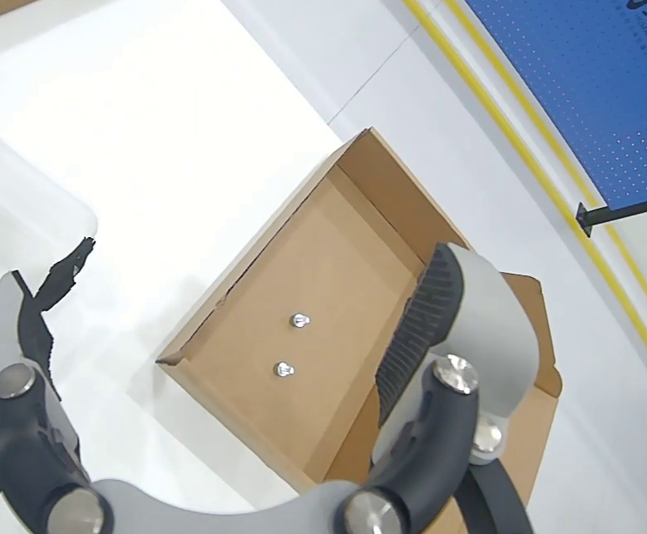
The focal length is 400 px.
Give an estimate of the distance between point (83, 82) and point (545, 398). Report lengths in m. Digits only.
0.675
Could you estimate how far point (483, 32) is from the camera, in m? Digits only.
1.892
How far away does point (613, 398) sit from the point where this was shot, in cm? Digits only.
209.2
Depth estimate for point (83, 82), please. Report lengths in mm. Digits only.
320
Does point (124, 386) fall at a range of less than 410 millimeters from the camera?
yep
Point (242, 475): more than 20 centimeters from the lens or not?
yep
